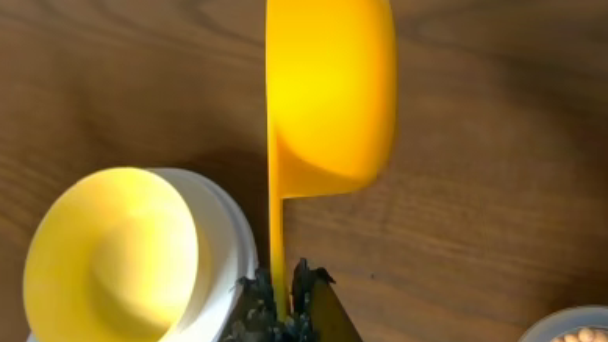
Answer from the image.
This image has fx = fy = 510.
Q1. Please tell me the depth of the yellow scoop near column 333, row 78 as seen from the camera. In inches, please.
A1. about 4.2 in

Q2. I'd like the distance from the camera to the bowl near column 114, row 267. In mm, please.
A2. about 341 mm

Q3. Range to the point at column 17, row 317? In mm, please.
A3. about 392 mm

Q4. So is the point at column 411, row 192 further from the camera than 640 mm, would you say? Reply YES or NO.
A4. NO

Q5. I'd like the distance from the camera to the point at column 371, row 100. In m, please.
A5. about 0.108 m

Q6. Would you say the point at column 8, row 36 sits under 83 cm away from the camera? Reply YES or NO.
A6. YES

